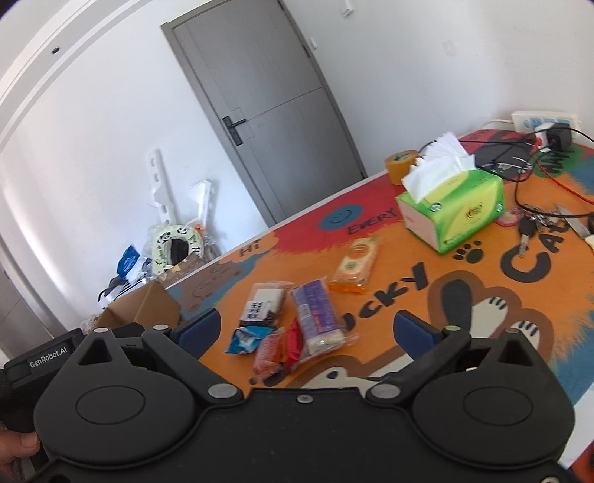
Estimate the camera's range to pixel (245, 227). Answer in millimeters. 2091 millimeters
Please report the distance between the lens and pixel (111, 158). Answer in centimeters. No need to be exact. 165 centimeters
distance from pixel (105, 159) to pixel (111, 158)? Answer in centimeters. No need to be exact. 6 centimeters
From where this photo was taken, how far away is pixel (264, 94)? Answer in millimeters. 1735 millimeters
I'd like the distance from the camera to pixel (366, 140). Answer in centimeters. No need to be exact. 171 centimeters
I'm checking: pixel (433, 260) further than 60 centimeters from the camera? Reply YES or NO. NO
